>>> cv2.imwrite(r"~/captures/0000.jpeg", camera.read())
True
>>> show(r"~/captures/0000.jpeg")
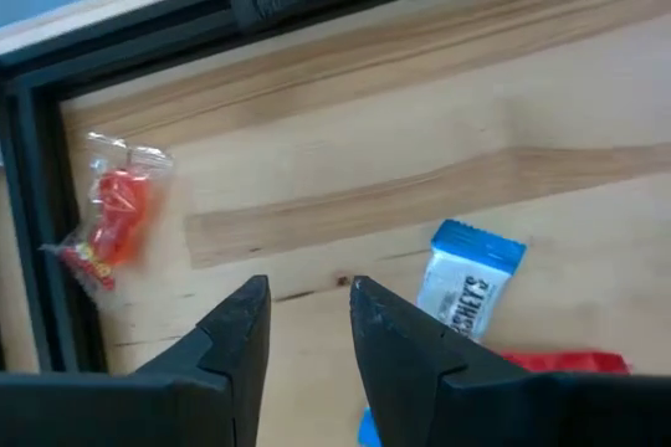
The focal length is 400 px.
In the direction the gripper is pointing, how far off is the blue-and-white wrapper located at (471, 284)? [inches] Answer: 1.7 inches.
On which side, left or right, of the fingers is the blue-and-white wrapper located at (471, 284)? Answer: Right.
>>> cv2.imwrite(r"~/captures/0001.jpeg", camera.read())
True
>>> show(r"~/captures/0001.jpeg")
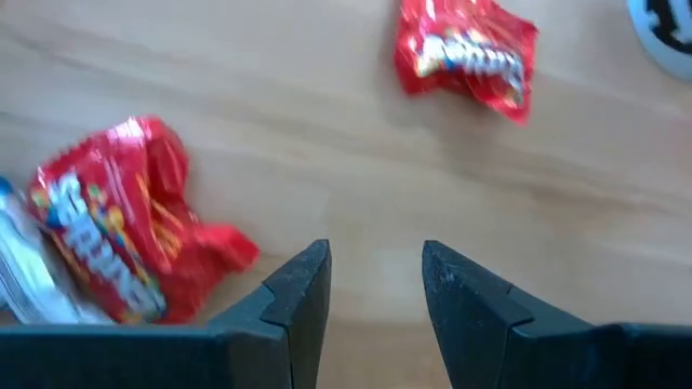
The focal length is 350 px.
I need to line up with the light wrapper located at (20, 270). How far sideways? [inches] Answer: 4.8 inches left.
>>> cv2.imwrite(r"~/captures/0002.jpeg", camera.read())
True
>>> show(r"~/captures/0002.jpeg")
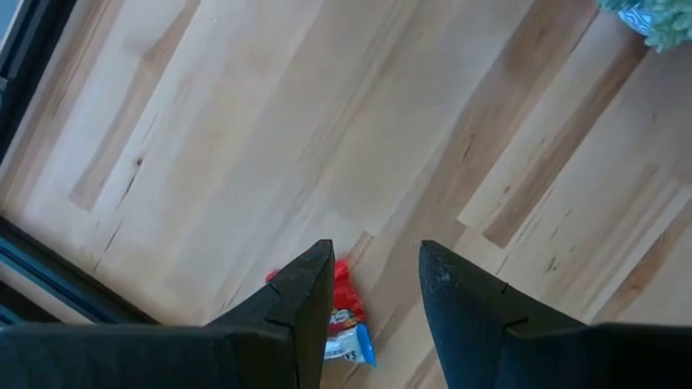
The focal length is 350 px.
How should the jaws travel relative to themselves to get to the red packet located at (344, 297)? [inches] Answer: 0.5 inches left, 4.4 inches down and 5.2 inches forward.
